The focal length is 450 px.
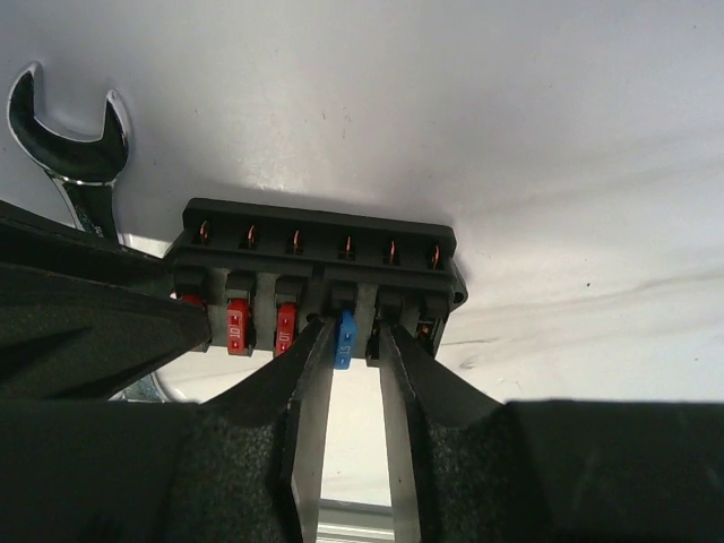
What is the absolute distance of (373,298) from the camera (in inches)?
5.83

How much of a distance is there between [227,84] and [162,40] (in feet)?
0.07

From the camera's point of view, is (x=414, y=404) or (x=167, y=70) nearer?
(x=414, y=404)

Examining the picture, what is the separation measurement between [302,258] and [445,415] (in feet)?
0.29

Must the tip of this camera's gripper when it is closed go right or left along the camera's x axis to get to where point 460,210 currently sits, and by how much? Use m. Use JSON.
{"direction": "right", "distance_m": 0.040}

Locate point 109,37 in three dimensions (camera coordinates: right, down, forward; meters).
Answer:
(-0.073, -0.067, 0.125)

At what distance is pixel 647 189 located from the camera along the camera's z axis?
0.15m

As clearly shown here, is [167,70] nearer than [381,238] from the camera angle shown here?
Yes

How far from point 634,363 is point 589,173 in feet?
0.35

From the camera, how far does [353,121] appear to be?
140mm

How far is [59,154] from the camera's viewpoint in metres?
0.14

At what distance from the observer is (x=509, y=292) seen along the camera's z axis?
18.0 cm

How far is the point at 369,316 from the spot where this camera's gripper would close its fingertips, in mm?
9

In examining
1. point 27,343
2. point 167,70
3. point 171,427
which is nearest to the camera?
point 171,427

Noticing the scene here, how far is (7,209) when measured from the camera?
0.378ft

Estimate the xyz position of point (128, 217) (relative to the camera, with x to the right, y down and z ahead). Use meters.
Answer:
(-0.085, -0.020, 0.158)

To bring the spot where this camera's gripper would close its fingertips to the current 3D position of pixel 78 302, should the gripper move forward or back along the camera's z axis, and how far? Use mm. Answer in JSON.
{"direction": "back", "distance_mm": 47}

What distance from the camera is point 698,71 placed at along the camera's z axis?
132mm

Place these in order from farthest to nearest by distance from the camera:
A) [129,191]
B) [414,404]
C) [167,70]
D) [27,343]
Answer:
1. [129,191]
2. [167,70]
3. [27,343]
4. [414,404]

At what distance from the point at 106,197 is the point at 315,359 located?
0.10 meters

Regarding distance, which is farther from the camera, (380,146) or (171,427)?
(380,146)

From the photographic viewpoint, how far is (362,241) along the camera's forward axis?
0.15 m

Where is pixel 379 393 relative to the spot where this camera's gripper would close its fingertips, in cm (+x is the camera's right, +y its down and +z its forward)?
(1.2, 3.9, 6.6)

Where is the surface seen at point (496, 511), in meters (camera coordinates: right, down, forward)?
(0.012, 0.021, 0.039)

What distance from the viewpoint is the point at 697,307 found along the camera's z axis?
7.34 inches

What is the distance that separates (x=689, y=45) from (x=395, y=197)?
9.7 cm

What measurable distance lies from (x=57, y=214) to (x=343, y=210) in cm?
10.2
